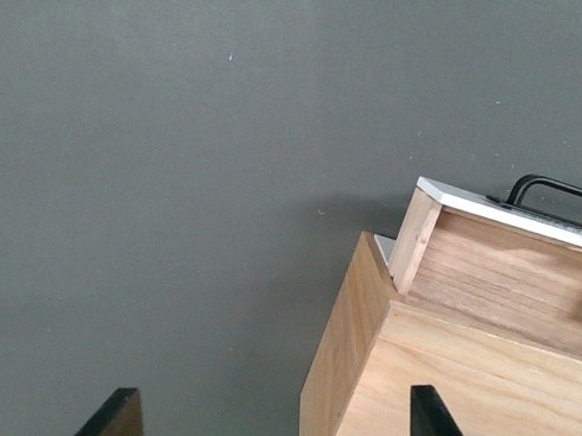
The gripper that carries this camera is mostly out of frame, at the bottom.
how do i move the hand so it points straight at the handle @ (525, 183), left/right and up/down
7.8 inches to the right and 3.6 inches up
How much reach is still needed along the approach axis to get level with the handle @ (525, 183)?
9.5 inches
